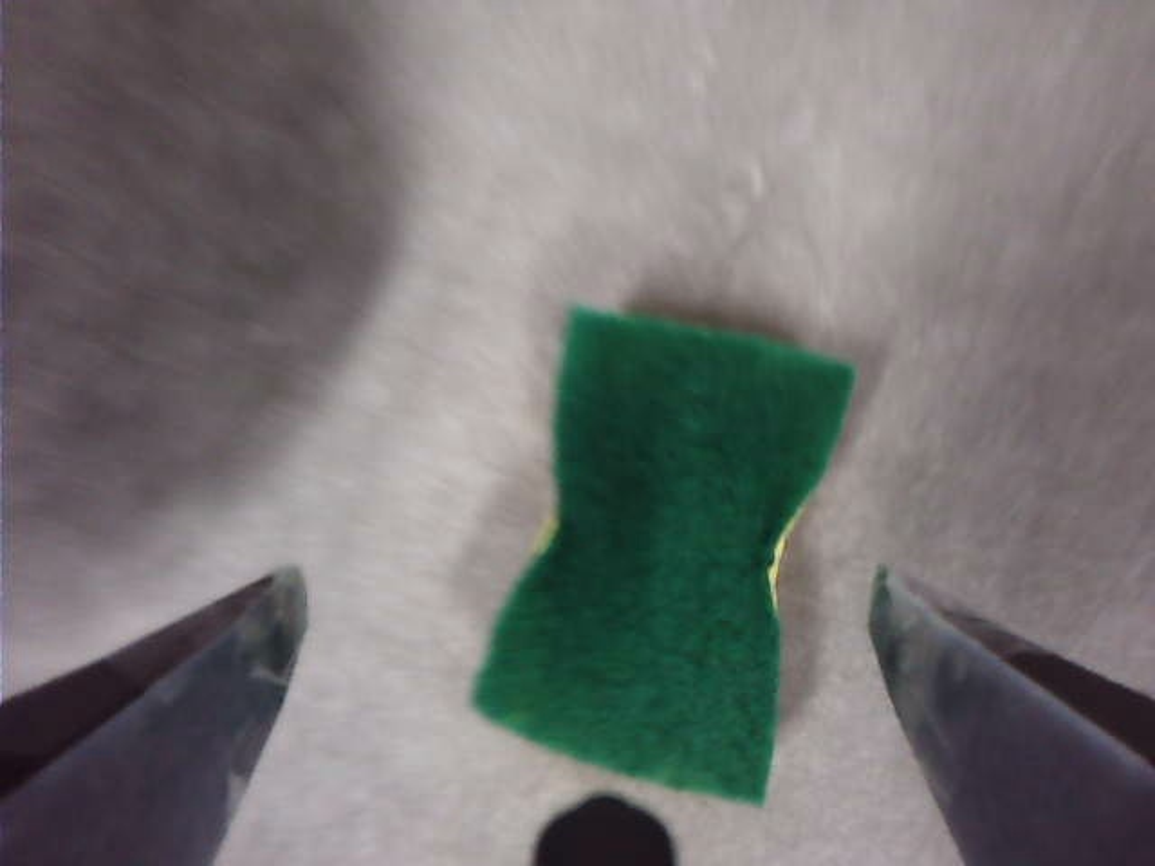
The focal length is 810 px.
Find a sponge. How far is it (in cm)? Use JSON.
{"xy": [632, 659], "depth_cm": 17.6}
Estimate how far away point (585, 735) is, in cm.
17.4
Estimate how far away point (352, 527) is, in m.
0.221
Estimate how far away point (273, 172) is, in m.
0.235
